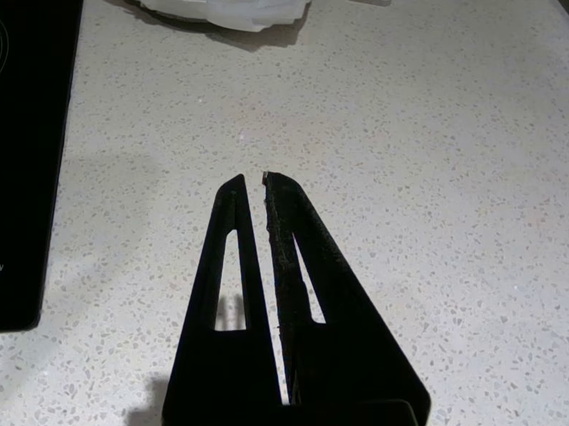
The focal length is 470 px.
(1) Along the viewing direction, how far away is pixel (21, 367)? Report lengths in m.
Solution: Estimated at 0.260 metres.
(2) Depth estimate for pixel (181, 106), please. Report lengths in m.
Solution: Looks like 0.371 metres.
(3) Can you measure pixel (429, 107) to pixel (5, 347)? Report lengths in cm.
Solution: About 35.6 centimetres.
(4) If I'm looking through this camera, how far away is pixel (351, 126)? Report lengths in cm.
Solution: Pixel (351, 126) sits about 37.5 centimetres away.
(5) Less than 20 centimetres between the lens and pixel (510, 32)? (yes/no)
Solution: no
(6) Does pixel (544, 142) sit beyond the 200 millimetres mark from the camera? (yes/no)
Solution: yes
